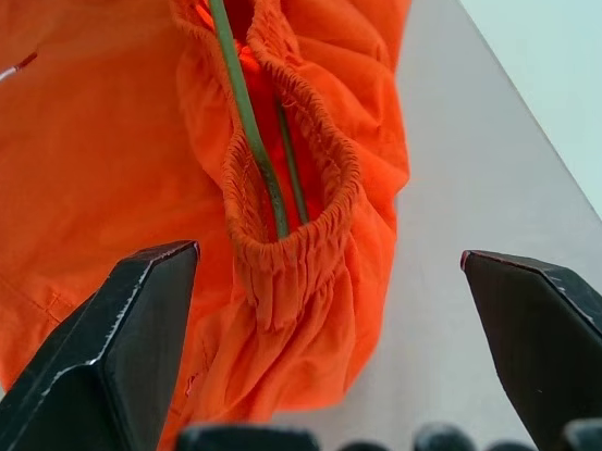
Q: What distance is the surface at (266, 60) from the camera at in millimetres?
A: 145 millimetres
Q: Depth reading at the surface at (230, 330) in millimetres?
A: 118 millimetres
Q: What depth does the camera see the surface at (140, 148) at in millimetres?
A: 236 millimetres
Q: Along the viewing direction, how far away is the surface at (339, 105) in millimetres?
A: 178 millimetres
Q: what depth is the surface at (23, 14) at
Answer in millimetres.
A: 267 millimetres
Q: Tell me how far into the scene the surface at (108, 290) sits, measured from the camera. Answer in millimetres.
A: 68 millimetres
